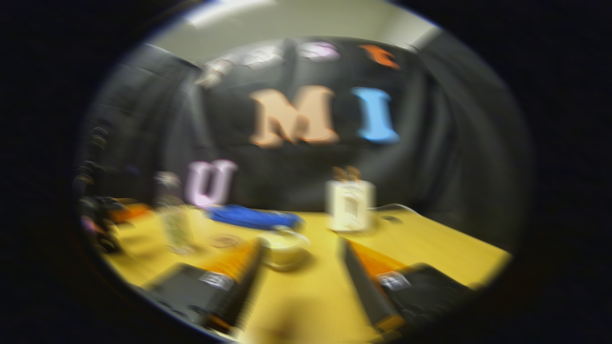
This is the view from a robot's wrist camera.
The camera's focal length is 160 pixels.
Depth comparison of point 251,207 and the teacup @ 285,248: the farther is point 251,207.
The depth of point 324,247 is 13.9 inches.
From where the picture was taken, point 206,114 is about 29.2 inches away.
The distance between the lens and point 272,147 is 28.2 inches.
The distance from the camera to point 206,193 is 29.0 inches.
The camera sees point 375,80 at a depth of 24.9 inches.
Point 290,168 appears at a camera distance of 28.3 inches.
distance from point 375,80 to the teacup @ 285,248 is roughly 36.7 inches
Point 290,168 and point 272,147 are 5.6 inches apart.
